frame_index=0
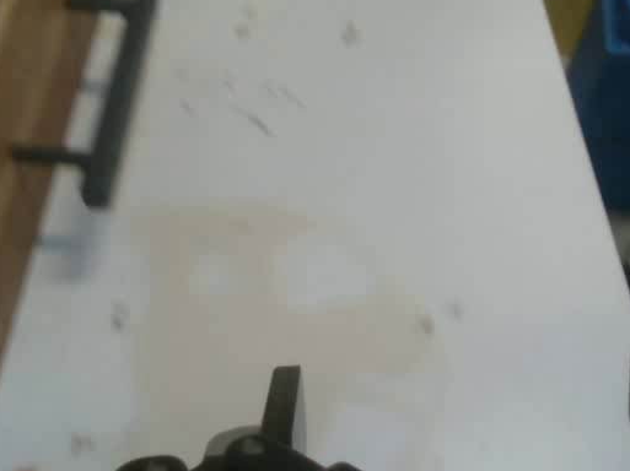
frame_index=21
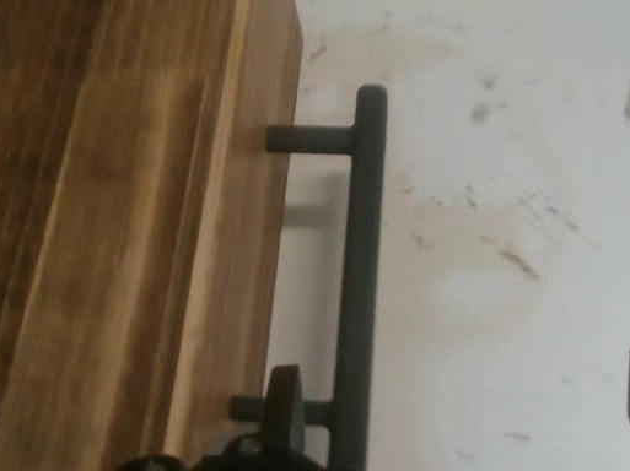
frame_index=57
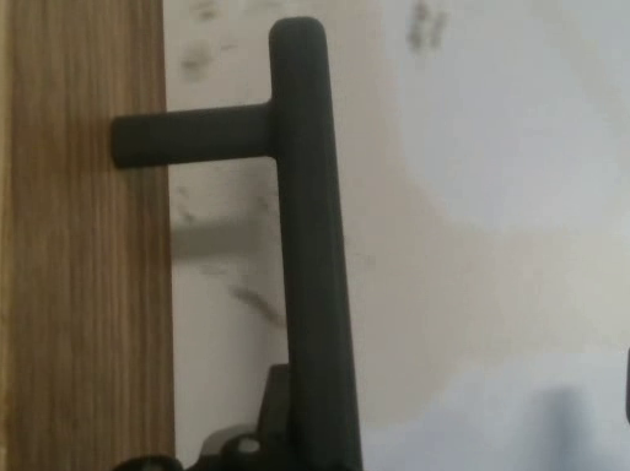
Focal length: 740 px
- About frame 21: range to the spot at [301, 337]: 0.373 meters
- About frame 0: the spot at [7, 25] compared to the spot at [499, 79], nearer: The spot at [7, 25]
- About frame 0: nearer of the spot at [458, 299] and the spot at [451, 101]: The spot at [458, 299]
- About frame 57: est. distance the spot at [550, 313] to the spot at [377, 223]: 0.063 meters
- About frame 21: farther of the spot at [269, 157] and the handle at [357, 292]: The spot at [269, 157]
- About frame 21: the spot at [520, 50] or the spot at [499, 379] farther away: The spot at [520, 50]
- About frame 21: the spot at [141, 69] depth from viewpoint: 0.278 meters
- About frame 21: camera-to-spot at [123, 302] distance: 0.246 meters
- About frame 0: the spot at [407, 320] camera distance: 0.435 meters
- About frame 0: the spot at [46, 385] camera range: 0.406 meters
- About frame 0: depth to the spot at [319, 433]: 0.396 meters
